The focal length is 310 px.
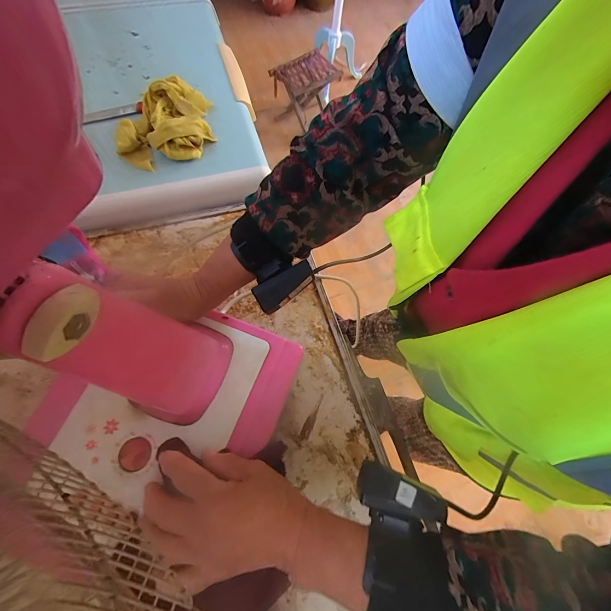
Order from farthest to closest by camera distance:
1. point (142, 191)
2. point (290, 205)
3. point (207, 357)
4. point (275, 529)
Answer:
point (142, 191), point (207, 357), point (290, 205), point (275, 529)

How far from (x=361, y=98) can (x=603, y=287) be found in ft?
0.691

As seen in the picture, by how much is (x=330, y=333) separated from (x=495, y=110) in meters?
0.306

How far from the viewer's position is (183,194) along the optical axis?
0.480 m

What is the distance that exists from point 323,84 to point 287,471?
6.997ft

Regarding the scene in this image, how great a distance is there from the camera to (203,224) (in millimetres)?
492

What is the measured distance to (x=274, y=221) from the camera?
11.88 inches

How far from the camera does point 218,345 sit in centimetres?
34.3

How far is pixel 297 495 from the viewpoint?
0.266m

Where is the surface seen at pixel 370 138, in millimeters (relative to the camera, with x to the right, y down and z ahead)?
(54, -138, 255)

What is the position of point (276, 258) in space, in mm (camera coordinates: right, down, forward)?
(-31, -51, 328)

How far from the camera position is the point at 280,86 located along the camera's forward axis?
177.2 cm

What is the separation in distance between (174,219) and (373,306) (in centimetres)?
100.5

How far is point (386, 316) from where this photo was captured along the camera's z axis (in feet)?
2.505

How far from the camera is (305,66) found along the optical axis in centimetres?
180.1

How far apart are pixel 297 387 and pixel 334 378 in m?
0.050

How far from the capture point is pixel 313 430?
1.237 ft

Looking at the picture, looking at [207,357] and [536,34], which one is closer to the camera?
[536,34]

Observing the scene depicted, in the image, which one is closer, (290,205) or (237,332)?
(290,205)

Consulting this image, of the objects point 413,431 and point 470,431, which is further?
point 413,431

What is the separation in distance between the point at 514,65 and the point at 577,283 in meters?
0.116

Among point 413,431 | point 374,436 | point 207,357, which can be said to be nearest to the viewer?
point 207,357

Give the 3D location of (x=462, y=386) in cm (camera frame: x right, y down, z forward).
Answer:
(11.6, 5.9, 22.6)
